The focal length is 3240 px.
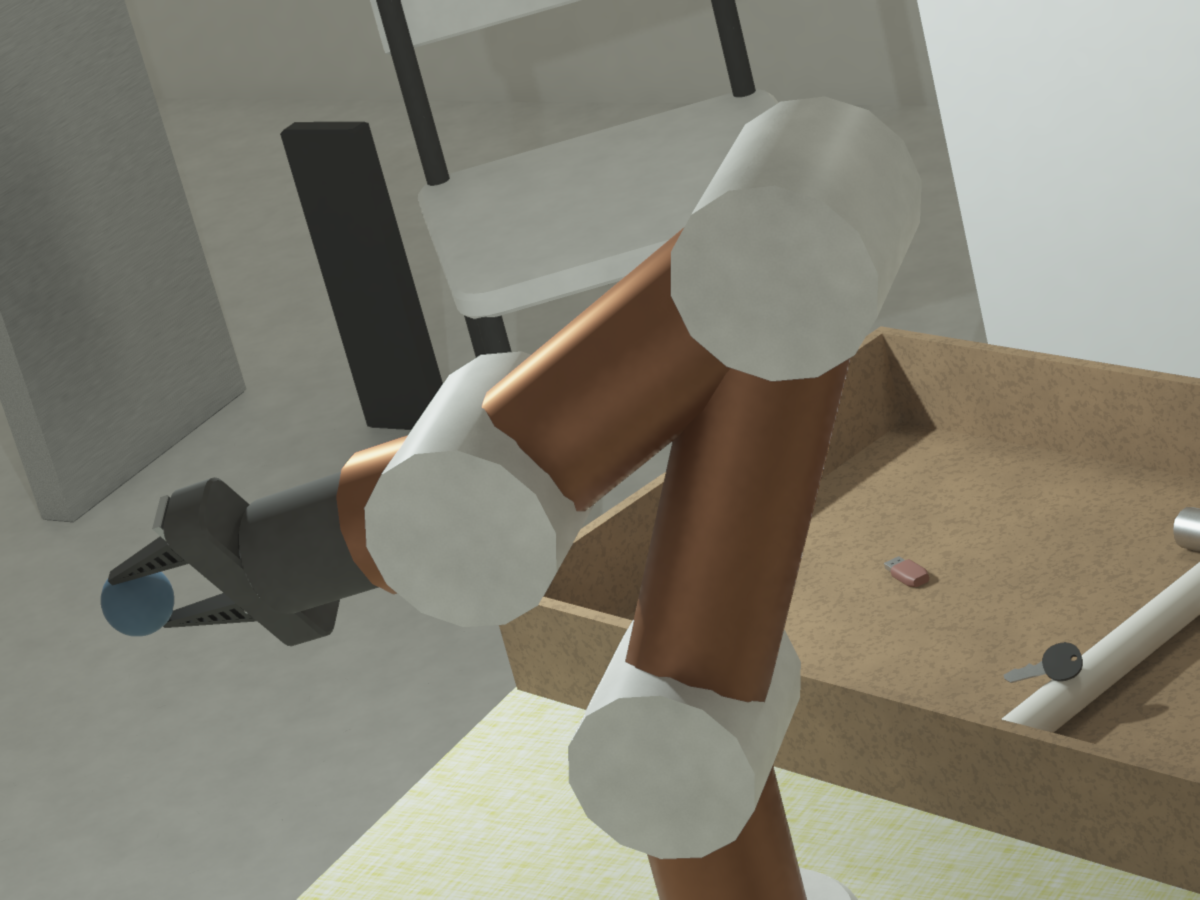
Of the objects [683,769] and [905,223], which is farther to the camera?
[683,769]

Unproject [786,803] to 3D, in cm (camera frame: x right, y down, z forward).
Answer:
(11.1, 21.0, 192.8)

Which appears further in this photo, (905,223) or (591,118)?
(591,118)

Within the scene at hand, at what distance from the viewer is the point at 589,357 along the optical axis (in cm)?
156.5

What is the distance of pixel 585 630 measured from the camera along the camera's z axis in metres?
2.04

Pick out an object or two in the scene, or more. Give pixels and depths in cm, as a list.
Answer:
- ball (138, 604): 174.0 cm

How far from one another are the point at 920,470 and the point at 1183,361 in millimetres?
399

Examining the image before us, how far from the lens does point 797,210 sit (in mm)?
1482

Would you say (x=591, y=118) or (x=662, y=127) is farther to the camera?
(x=591, y=118)

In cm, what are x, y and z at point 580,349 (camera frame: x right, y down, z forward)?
(-0.9, -4.9, 156.9)

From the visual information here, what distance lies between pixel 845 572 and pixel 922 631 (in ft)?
0.36

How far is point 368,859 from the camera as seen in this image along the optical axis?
1984 millimetres

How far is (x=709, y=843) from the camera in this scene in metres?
1.67

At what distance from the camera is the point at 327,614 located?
173.7cm

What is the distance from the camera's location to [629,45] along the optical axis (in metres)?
5.31

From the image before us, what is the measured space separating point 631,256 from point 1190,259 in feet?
3.48

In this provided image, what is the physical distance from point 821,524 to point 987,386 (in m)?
0.16

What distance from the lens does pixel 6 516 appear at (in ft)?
14.56
